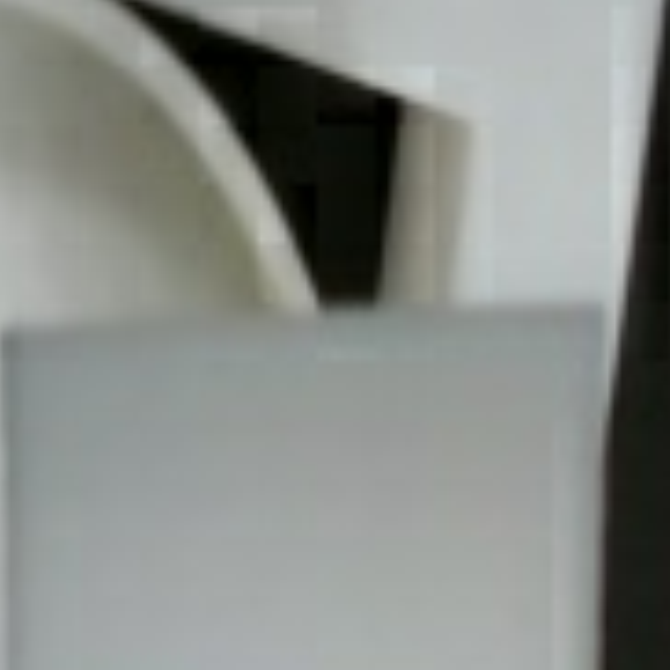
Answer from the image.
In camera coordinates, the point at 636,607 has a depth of 7.0 inches.
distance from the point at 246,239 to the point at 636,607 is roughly 2.8 inches
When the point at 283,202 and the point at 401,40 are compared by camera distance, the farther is the point at 283,202.
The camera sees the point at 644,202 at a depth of 6.8 inches.
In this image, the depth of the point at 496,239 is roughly 5.5 inches.
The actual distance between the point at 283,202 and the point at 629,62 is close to 1.8 inches.
